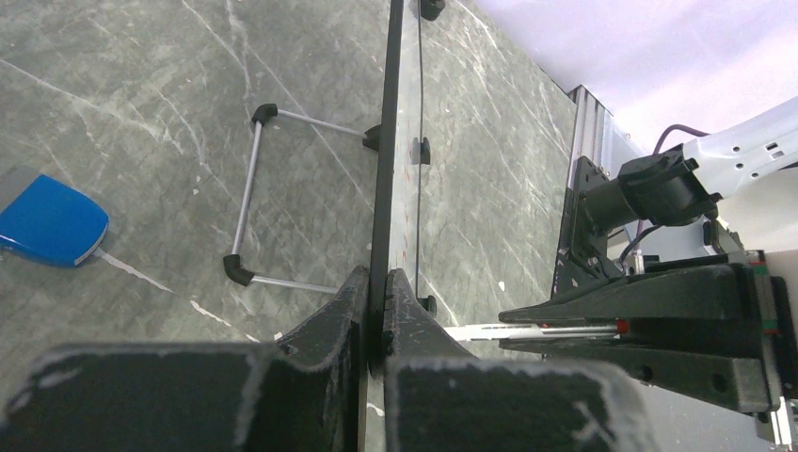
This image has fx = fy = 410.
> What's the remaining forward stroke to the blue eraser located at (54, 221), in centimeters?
6.2 cm
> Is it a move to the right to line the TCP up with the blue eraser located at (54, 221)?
nope
